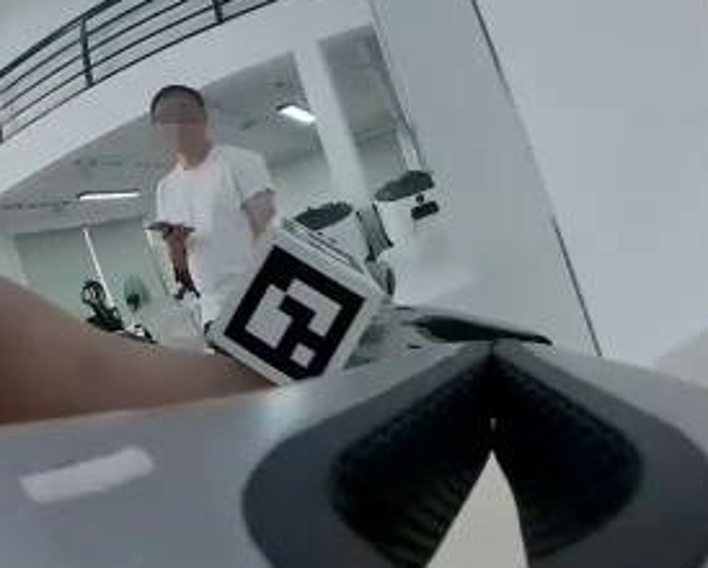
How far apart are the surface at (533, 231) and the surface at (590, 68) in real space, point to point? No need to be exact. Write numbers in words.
Five hundred eighty-seven millimetres
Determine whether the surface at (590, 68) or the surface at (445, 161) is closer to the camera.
The surface at (590, 68)
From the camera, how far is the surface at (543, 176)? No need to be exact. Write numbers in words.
Eight hundred seventy-four millimetres
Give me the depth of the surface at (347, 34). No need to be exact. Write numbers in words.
Two thousand eight hundred sixty-one millimetres
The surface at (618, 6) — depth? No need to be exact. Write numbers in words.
Two hundred seventy-four millimetres
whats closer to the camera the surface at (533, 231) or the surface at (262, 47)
The surface at (533, 231)
